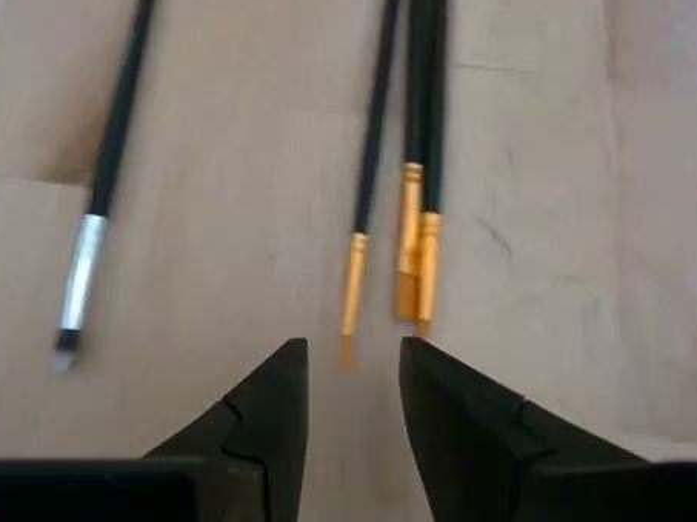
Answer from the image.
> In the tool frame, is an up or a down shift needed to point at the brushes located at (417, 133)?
up
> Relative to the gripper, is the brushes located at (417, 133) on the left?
no
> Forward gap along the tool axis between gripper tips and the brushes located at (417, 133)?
4.6 centimeters
